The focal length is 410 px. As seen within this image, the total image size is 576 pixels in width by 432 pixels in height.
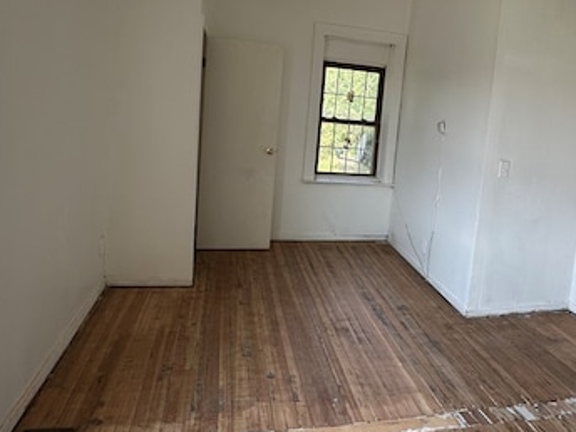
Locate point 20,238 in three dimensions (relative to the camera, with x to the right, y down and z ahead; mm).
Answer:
(-1048, 59, 1828)

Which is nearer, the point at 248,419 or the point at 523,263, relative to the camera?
the point at 248,419

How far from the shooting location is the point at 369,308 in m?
3.02

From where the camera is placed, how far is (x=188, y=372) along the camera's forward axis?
234 cm

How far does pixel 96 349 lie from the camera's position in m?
2.50

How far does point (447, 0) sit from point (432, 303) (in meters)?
2.46

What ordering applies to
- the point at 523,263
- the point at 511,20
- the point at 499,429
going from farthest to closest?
the point at 523,263 → the point at 511,20 → the point at 499,429

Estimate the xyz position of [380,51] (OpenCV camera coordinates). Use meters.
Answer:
(0.97, -1.70, 3.86)

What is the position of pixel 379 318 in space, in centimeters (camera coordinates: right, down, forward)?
(65, 67, 290)

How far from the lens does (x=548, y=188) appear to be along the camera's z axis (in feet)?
9.20

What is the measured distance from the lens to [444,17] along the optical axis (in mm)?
3112

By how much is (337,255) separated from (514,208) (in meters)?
1.68

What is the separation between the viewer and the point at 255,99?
11.8 feet

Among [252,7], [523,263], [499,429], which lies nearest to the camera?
[499,429]

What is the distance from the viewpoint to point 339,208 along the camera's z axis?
4232 millimetres

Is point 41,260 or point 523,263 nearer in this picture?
point 41,260

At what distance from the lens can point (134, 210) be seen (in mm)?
3029

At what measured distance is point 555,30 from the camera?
8.04 ft

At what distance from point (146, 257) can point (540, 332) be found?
2788 mm

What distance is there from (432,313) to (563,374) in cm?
85

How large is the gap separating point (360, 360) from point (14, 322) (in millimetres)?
1661

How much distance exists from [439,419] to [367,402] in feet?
1.12
